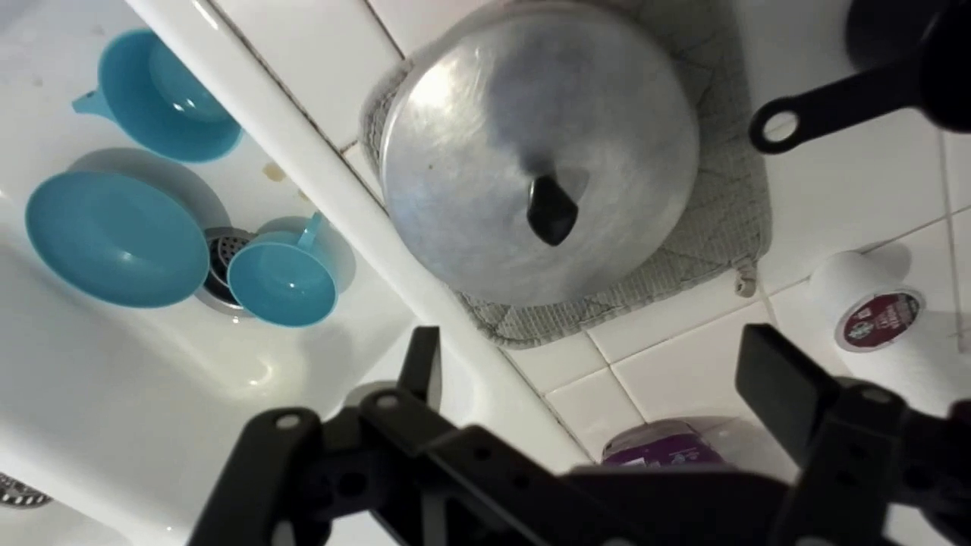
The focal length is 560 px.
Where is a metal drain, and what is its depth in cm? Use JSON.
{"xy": [227, 240], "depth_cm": 53.3}
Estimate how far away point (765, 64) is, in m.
0.270
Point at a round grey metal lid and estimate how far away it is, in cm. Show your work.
Location: (541, 135)
Edge pixels: (381, 165), (697, 141)
Size in the image = √((697 - 381)² + (165 - 141)²) = 317 px
Actual size ≈ 14.6 cm
Depth = focal length · actual size / size in the image = 560 · 14.6 / 317 = 25.8 cm
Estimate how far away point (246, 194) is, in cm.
50.8
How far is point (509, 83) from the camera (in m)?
0.232
